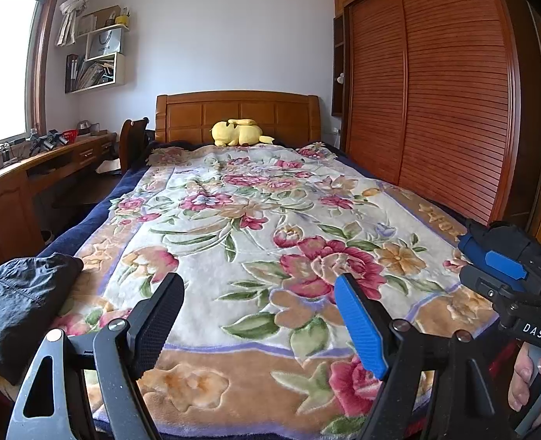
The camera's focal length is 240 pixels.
Prompt: Estimate depth: pixel [368, 118].
Response: 142.0 cm

Prompt: Estimate depth: the yellow plush toy at [240, 132].
Response: 166.5 cm

Prompt: Estimate depth: the chair at [133, 139].
Response: 126.9 cm

Prompt: Estimate depth: the wooden headboard at [238, 110].
Response: 182.1 cm

Prompt: Estimate depth: the wooden wardrobe at [440, 83].
Response: 76.2 cm

Prompt: Estimate depth: the floral blanket at [257, 219].
Response: 77.2 cm

Prompt: Estimate the true distance between the floral blanket at [257, 219] and the wooden wardrobe at [440, 83].
Response: 103.8 cm

